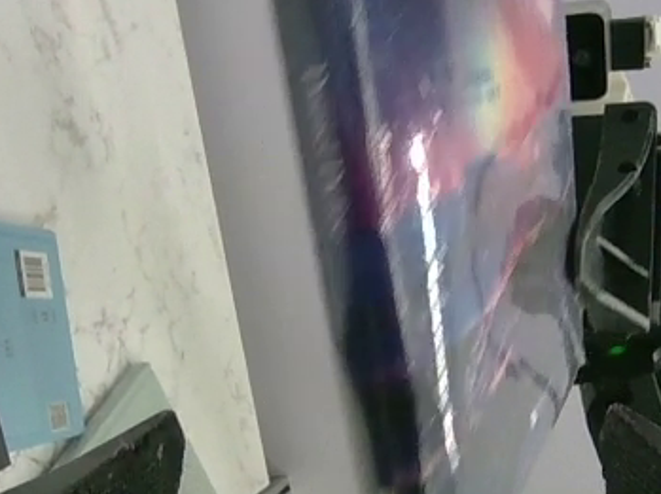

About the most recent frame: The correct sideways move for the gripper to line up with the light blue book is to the left.
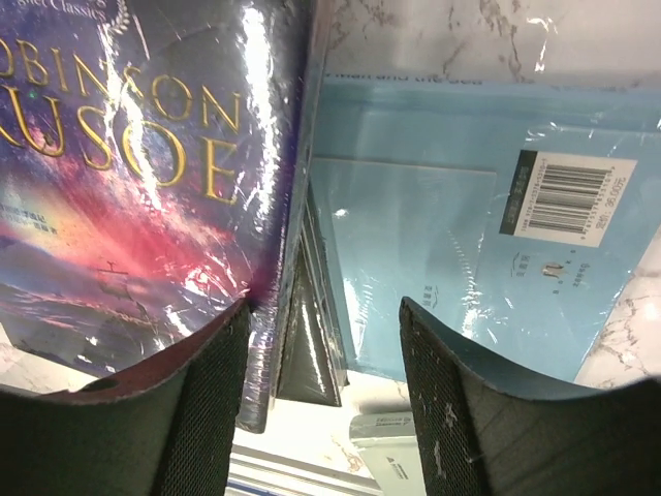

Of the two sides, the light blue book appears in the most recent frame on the right.
